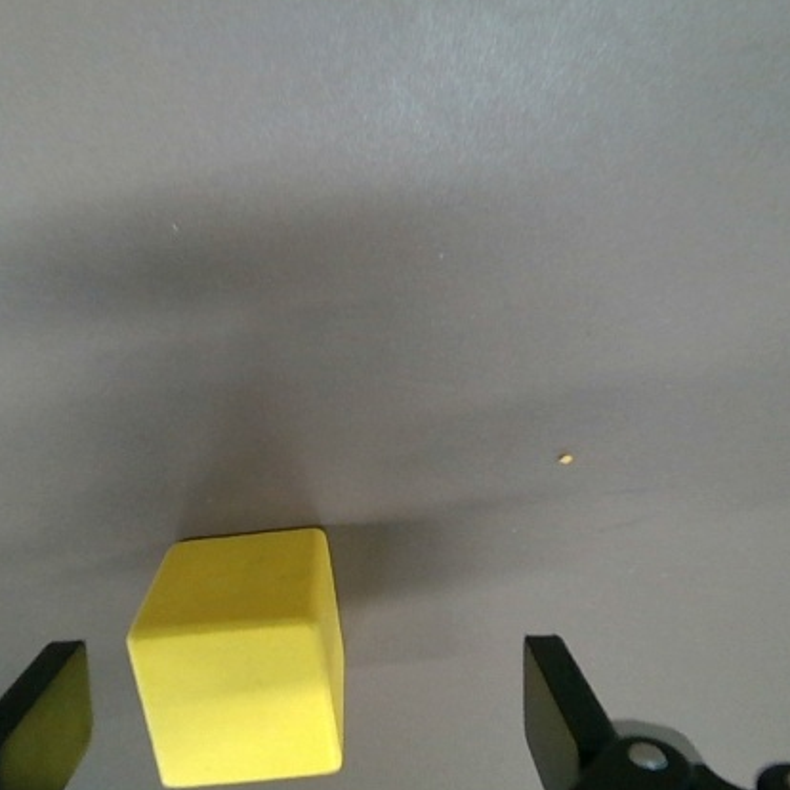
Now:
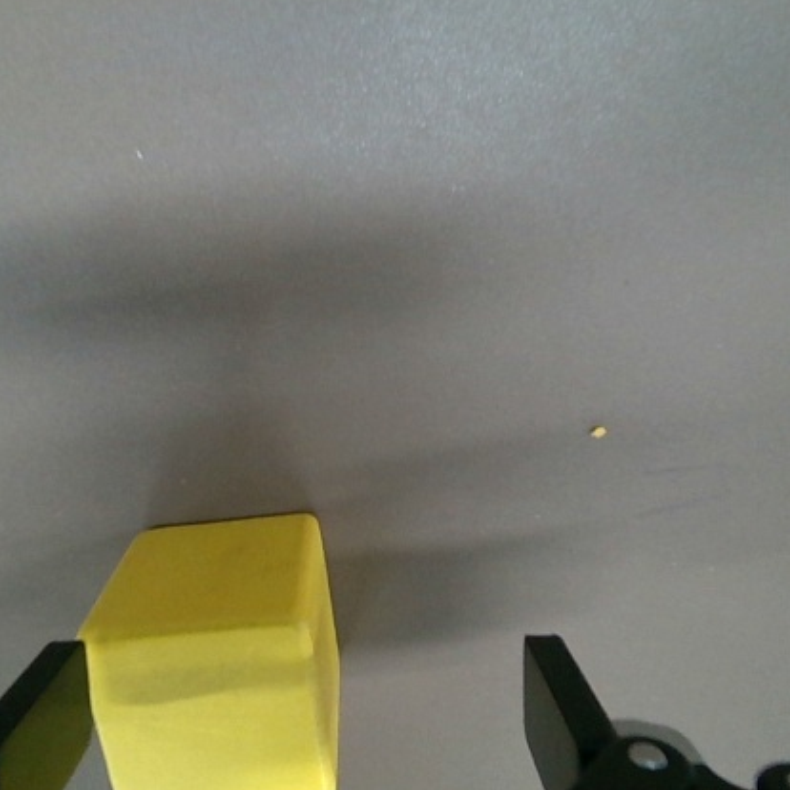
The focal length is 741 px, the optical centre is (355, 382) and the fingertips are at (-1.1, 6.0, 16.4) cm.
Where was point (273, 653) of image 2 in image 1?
[290, 648]
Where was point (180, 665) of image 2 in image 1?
[212, 657]
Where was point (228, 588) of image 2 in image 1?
[251, 594]
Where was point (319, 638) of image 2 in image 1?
[328, 635]
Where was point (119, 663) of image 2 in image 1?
[161, 656]
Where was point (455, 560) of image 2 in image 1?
[444, 564]
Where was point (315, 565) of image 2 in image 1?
[324, 573]
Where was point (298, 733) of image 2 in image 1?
[311, 714]
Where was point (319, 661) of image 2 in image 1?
[328, 653]
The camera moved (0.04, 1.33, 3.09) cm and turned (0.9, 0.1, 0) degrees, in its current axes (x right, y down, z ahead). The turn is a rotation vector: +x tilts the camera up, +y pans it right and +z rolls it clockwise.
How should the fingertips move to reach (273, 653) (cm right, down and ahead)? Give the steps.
Match in image 1: (290, 648)
Lens distortion: small
Without the rotation = (290, 648) rotated by (-0.9, -0.1, 0) degrees = (288, 661)
Disparity in x = 288 - 273 = 15 px
Pixels from centre = 288 - 355 = -67 px
Depth = (focal length * move right - pixels from centre * move ahead) / disparity = (741 * 0.04 - (-67) * 3.09) / 15 = (29.64 - (-207.03)) / 15 = 236.67 / 15 = 15.8 cm
Right of the camera = (x - centre x) * depth / focal length = (273 - 355) * 15.8 / 741 = -1.7 cm
Down from the camera = (y - centre y) * depth / focal length = (653 - 382) * 15.8 / 741 = 5.8 cm
Offset = (right, down, depth) - fingertips = (-1.7, 5.8, 15.8) - (-1.1, 6.0, 16.4) = (-0.6, -0.2, -0.6) cm
Between the fingers? yes
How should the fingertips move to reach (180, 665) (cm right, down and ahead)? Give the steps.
Match in image 1: (212, 657)
Lens distortion: small
Without the rotation = (212, 657) rotated by (-0.9, -0.1, 0) degrees = (210, 670)
Disparity in x = 210 - 180 = 30 px
Pixels from centre = 210 - 355 = -145 px
Depth = (focal length * move right - pixels from centre * move ahead) / disparity = (741 * 0.04 - (-145) * 3.09) / 30 = (29.64 - (-448.05)) / 30 = 477.69 / 30 = 15.9 cm
Right of the camera = (x - centre x) * depth / focal length = (180 - 355) * 15.9 / 741 = -3.8 cm
Down from the camera = (y - centre y) * depth / focal length = (665 - 382) * 15.9 / 741 = 6.1 cm
Offset = (right, down, depth) - fingertips = (-3.8, 6.1, 15.9) - (-1.1, 6.0, 16.4) = (-2.7, 0.1, -0.5) cm
Between the fingers? maybe
